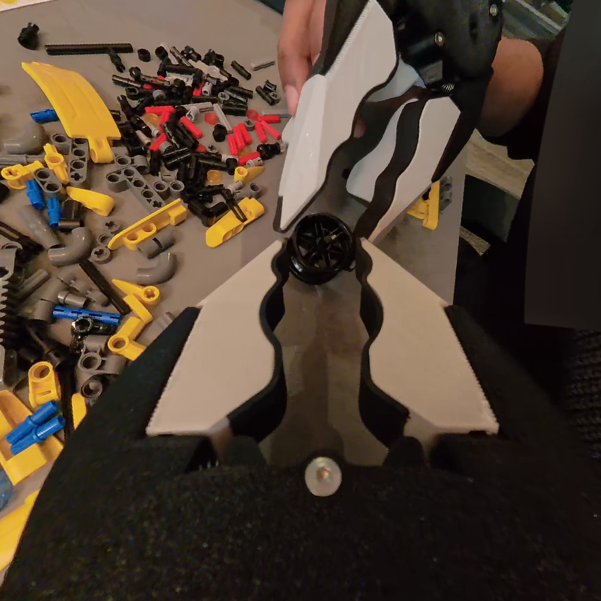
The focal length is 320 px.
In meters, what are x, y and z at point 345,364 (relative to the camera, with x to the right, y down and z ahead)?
(0.026, 0.033, 0.173)

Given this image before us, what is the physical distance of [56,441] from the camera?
129 millimetres

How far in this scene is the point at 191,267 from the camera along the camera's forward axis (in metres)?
0.17

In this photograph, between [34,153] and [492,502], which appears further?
[34,153]

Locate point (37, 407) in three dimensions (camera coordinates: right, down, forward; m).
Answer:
(-0.098, 0.039, 0.133)

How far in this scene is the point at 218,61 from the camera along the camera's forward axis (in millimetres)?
218

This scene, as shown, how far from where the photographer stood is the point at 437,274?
21.2 cm

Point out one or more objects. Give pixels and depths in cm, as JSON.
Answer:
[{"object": "wheel", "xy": [322, 253], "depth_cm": 14.7}]

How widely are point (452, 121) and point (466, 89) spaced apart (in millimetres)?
18

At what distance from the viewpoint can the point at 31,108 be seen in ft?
0.57

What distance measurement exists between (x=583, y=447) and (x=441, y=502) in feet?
0.11

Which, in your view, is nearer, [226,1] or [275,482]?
[275,482]

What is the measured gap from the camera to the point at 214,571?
47mm

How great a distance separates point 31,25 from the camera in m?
0.19

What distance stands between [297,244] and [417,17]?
114 mm

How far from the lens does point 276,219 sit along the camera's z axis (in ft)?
0.46

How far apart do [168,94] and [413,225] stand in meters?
0.18

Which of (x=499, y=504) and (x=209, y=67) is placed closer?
(x=499, y=504)
